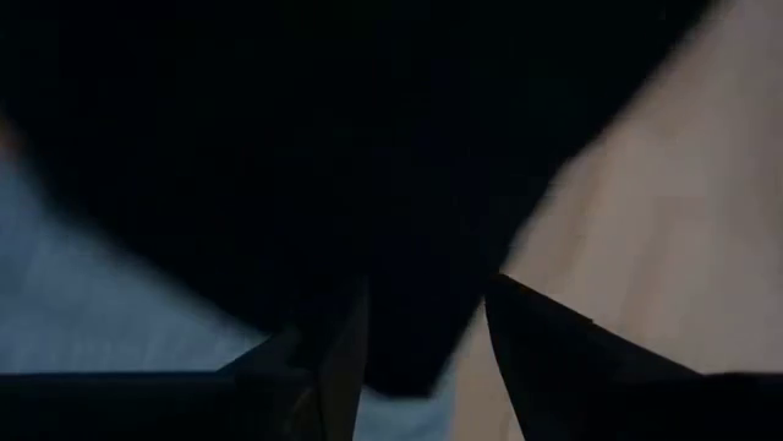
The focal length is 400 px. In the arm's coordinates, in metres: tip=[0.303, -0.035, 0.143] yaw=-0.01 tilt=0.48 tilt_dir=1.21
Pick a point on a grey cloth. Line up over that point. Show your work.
Grey cloth: at (96, 316)
Spot straight below the gripper: (378, 278)
Offset right in the image: about -0.142 m
Offset up in the image: about -0.018 m
Image right, in the arm's axes = (cos(yaw), sin(yaw)) = (cos(-0.01), sin(-0.01)) = (1.000, -0.010)
Image up, in the arm's axes = (-sin(yaw), cos(yaw)) = (0.010, 1.000)
Move = offset right * image right + offset up * image up = -0.142 * (1.000, -0.010) + (-0.018) * (0.010, 1.000) = (-0.142, -0.017) m
Goal = tip + move = (0.303, -0.035) + (-0.142, -0.017) = (0.161, -0.052) m
Length of the move = sqrt((-0.142)^2 + (-0.017)^2) = 0.143 m
Already lined up (within 0.02 m)? 0.143 >= 0.02, so no
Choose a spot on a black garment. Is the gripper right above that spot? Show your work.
Black garment: at (302, 145)
Spot straight below the gripper: (378, 278)
Offset right in the image: about -0.043 m
Offset up in the image: about 0.075 m
Image right, in the arm's axes = (cos(yaw), sin(yaw)) = (cos(-0.01), sin(-0.01)) = (1.000, -0.010)
Image up, in the arm's axes = (-sin(yaw), cos(yaw)) = (0.010, 1.000)
Move = offset right * image right + offset up * image up = -0.043 * (1.000, -0.010) + 0.075 * (0.010, 1.000) = (-0.042, 0.075) m
Goal = tip + move = (0.303, -0.035) + (-0.042, 0.075) = (0.261, 0.040) m
Length of the move = sqrt((-0.042)^2 + 0.075^2) = 0.086 m
Lined up (within 0.02 m)? 0.086 >= 0.02, so no
